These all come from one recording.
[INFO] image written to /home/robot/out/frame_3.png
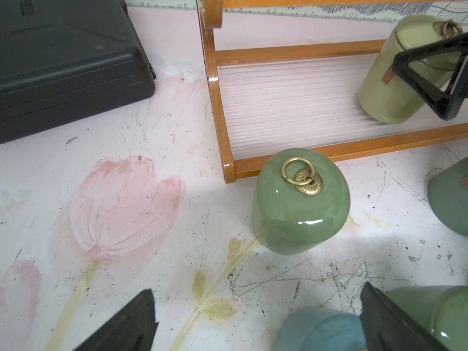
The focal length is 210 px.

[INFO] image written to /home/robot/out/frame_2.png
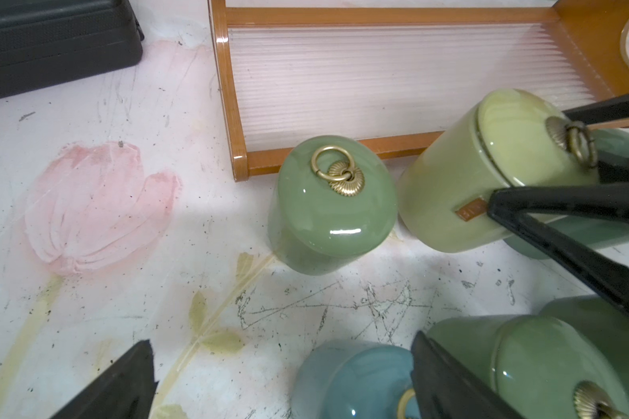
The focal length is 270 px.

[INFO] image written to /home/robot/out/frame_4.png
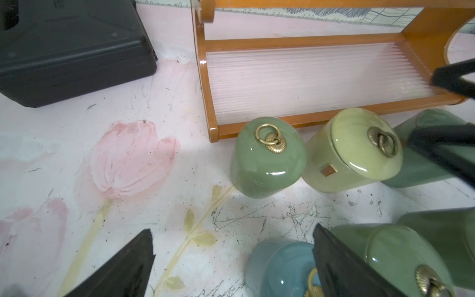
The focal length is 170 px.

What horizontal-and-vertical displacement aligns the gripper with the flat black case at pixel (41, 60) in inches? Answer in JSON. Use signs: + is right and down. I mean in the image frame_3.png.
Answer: {"right_in": -8.5, "down_in": -3.6}
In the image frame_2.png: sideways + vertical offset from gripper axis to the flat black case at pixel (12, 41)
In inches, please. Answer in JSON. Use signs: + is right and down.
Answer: {"right_in": -8.1, "down_in": -3.9}
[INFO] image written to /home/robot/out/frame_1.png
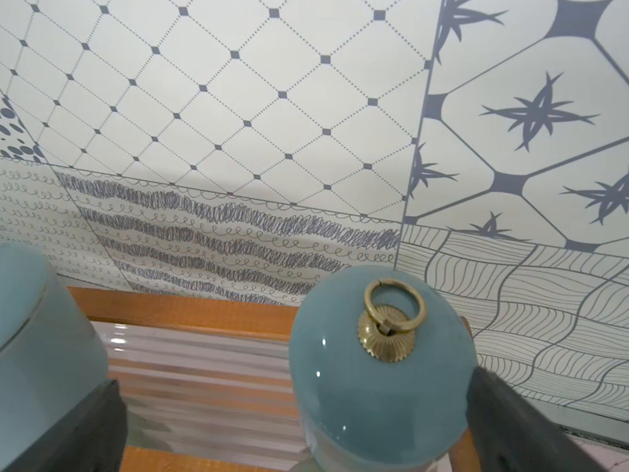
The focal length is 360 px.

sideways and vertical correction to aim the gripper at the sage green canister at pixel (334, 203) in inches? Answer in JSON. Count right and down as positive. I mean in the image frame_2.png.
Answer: {"right_in": 1.1, "down_in": -0.9}
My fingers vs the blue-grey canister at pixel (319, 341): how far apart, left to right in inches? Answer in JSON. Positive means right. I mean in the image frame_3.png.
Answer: {"right_in": 1.4}
